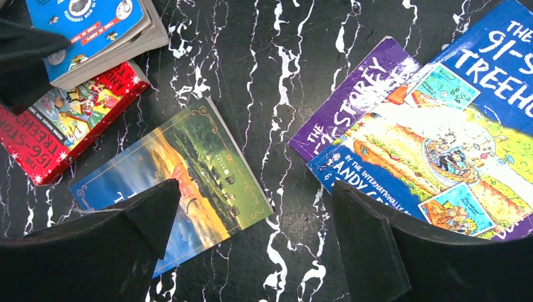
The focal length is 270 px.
- What's the approach distance from the fingertips to the red book in metres? Answer in JSON.
- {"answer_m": 0.153}
- In the approach direction, what's the distance between the fingertips and the blue cartoon-cover paperback near x=93, y=22 in metres? Answer in JSON.
- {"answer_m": 0.213}
- I'm aiming for the cover near x=187, y=152: left or right from here? Answer in JSON.
- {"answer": "left"}
- The blue cartoon-cover paperback near x=93, y=22 is on the left or the right of the end effector? Answer in JSON.
- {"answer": "left"}
